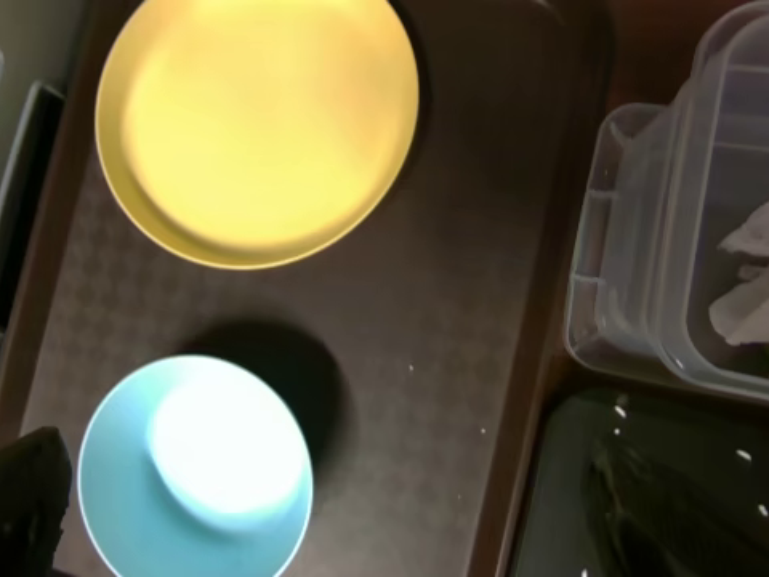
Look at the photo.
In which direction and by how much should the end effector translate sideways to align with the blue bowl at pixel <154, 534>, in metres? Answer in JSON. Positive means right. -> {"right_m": -0.086}
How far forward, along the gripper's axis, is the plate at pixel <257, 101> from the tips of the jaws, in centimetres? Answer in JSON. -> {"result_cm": 24.7}
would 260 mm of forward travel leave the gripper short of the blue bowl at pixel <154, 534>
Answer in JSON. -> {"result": false}
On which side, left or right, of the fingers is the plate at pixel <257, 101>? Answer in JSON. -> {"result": "left"}
